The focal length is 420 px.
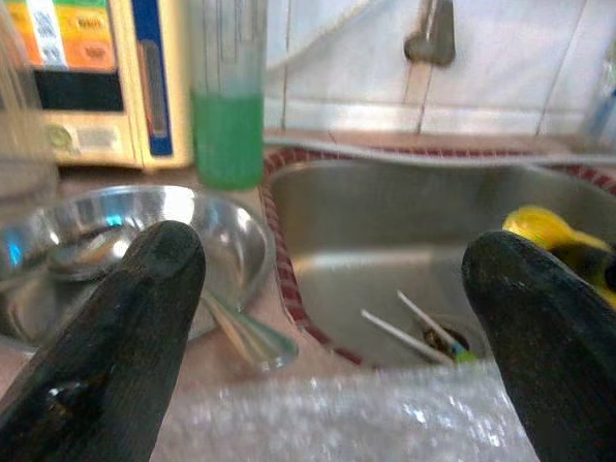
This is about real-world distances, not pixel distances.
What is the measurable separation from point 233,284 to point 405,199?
333 mm

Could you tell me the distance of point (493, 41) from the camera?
54.0 cm

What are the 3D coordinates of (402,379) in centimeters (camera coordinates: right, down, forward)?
(4.1, 6.5, 18.1)

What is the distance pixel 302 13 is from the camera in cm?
47.5

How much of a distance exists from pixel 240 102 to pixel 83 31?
4.62 inches

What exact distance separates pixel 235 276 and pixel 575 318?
0.203 meters

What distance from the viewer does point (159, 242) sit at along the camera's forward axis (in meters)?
0.088

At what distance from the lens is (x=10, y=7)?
0.273m

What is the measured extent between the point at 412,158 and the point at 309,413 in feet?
1.272

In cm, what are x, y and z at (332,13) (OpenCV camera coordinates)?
(2.7, -25.3, 48.1)

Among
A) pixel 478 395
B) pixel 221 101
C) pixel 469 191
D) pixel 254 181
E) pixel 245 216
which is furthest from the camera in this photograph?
pixel 469 191

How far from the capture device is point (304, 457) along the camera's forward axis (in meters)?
0.151

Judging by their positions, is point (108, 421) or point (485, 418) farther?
point (485, 418)

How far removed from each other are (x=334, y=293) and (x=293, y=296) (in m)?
0.244

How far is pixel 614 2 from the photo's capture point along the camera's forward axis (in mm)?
547

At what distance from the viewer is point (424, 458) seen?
0.502 ft

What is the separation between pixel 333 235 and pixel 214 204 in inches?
9.97

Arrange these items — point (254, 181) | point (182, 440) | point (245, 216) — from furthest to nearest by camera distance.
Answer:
1. point (254, 181)
2. point (245, 216)
3. point (182, 440)

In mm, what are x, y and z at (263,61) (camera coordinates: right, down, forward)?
(-36, -135, 330)

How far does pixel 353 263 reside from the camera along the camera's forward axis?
1.768 feet

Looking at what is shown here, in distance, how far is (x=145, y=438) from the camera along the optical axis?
2.73 inches

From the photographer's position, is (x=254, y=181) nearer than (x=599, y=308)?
No
